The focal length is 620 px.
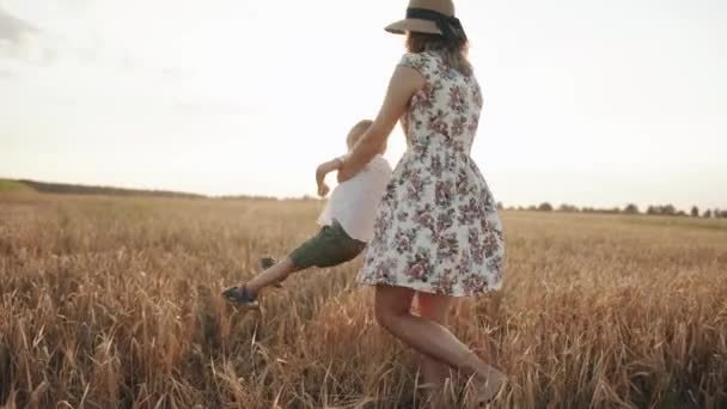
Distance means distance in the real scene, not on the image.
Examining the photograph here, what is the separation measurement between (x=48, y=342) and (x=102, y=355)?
0.40 m

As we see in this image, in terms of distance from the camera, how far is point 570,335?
11.1ft

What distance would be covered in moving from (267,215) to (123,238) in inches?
372

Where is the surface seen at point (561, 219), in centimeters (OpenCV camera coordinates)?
(795, 60, 2498)

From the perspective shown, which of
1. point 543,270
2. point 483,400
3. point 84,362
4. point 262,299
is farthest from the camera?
point 543,270

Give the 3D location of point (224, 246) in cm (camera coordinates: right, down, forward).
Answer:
(-167, 51, 747)

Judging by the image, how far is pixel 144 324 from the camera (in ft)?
10.1

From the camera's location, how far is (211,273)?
495 centimetres

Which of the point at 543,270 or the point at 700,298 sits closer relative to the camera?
the point at 700,298

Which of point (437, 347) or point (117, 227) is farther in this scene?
point (117, 227)

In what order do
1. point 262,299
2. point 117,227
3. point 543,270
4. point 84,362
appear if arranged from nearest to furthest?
point 84,362, point 262,299, point 543,270, point 117,227

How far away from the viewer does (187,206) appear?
71.7 ft

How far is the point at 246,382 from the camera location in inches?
115

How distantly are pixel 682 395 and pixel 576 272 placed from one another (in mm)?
3970

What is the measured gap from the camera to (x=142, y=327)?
3262 millimetres

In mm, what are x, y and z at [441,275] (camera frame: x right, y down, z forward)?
(322, 293, 2557)

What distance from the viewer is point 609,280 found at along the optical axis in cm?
540

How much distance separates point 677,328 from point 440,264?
5.15 ft

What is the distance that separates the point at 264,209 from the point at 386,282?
762 inches

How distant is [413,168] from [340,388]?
3.58 feet

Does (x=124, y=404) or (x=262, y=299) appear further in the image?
(x=262, y=299)

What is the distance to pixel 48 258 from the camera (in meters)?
5.36

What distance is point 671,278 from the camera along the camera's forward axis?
19.0 ft
